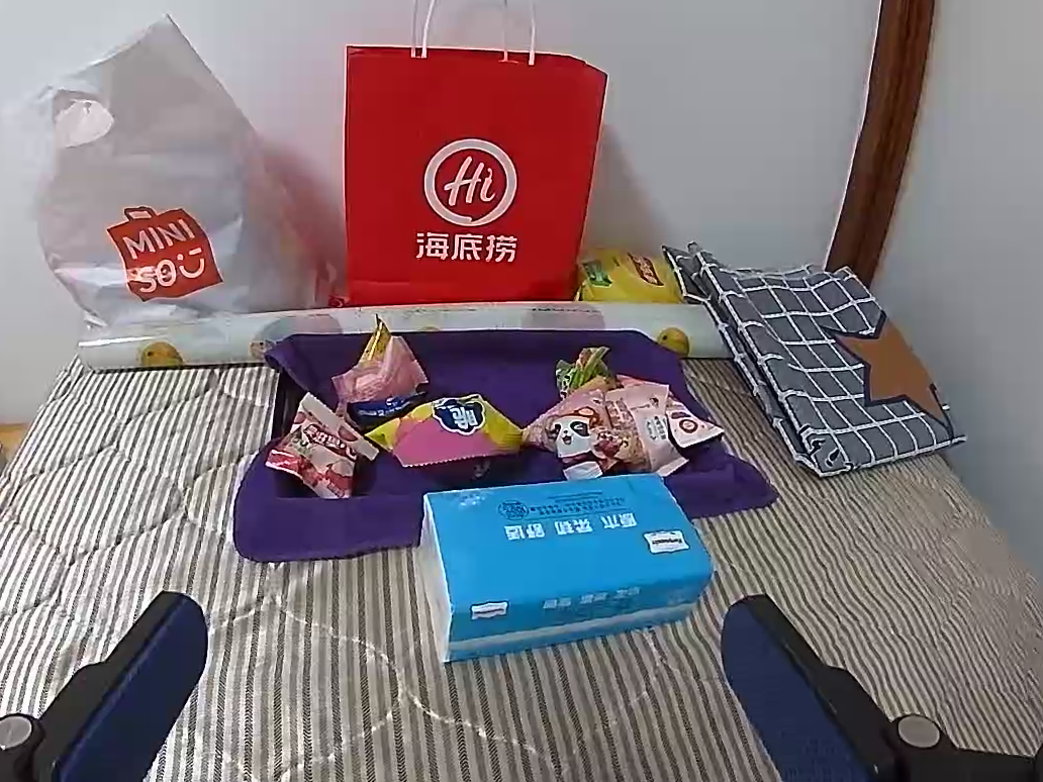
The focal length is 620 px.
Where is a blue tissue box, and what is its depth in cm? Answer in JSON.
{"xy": [550, 561], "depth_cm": 32.7}
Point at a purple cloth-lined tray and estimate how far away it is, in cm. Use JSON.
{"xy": [280, 520], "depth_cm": 37.5}
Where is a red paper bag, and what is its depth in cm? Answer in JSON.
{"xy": [471, 151], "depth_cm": 52.2}
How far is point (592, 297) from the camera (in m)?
0.636
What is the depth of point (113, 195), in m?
0.440
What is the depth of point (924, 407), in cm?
54.5
